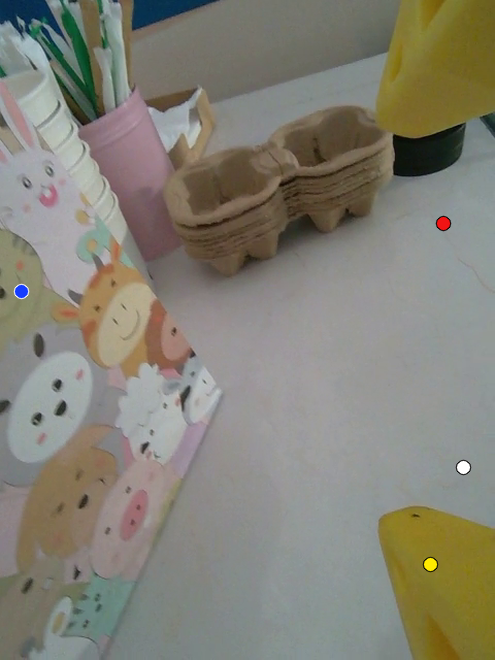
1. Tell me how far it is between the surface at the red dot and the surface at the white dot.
~23.3 cm
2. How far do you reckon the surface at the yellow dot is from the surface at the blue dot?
~16.3 cm
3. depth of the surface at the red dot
~37.7 cm
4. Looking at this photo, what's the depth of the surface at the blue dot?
~16.2 cm
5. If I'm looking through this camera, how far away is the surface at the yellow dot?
~7.4 cm
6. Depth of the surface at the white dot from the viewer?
~24.3 cm
